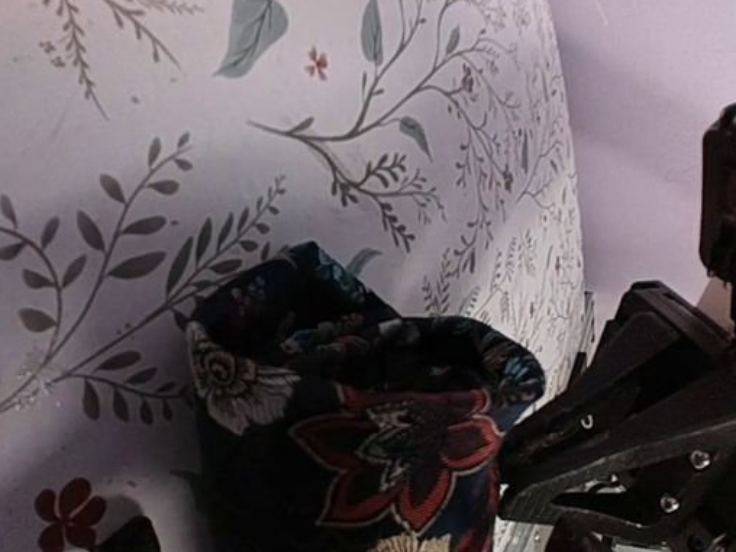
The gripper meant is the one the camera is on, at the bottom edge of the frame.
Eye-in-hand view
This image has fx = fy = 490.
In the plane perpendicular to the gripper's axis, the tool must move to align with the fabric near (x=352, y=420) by 0.0 cm to the right and 3.9 cm up.
